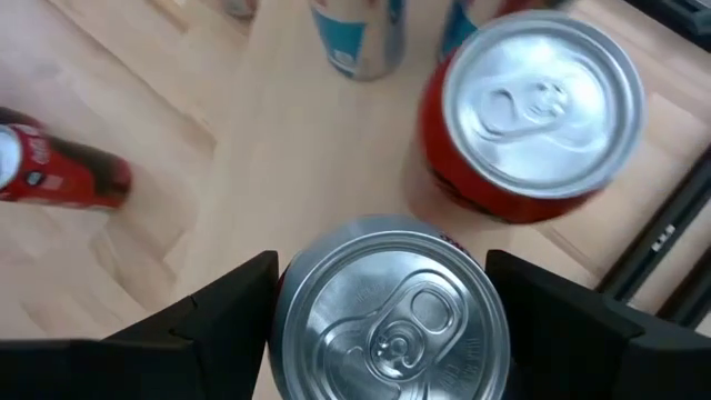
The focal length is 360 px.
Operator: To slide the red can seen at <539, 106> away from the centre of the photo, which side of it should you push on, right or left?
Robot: Left
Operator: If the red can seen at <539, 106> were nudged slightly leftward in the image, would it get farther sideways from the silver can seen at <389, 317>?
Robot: No
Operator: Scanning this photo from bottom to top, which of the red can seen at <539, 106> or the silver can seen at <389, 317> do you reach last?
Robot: The red can
